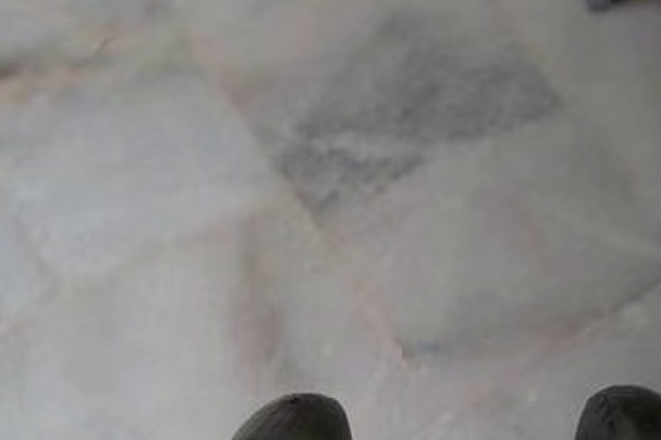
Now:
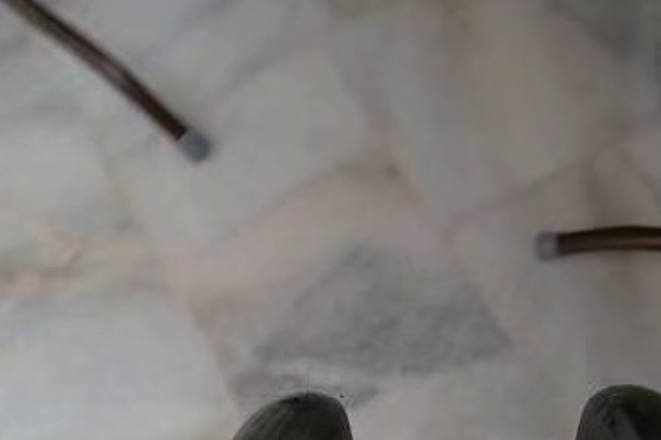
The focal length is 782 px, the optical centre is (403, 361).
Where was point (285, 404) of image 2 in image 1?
on the gripper
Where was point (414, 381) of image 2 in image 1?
[463, 147]
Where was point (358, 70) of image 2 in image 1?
out of view
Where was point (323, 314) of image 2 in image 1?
[364, 85]
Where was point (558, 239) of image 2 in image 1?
out of view
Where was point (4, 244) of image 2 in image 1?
[29, 38]
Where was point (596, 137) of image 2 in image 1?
out of view
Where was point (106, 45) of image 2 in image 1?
out of view
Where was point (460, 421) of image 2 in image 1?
[512, 184]
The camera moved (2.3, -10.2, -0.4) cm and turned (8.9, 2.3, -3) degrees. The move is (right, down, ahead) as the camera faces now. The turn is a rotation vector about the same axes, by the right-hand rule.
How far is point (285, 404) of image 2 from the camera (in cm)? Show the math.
Same point in image 1: it moves with the camera, so can't triangulate
Depth ≈ 9.1 cm
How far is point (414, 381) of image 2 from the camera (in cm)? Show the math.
Same point in image 1: (463, 147)
Lens distortion: small
Without the rotation = (463, 147) rotated by (-8.9, -2.3, 3) degrees = (438, 276)
Shift in y = 276 − 381 = -105 px
Pixels from centre = 276 − 361 = -85 px
Depth = (focal length × move down − pixels from centre × move ahead) ÷ shift = (782 × (-10.2) − (-85) × (-0.4)) ÷ (-105) = (-7976.4 − 34) ÷ (-105) = -8010.4 ÷ (-105) = 76.3 cm
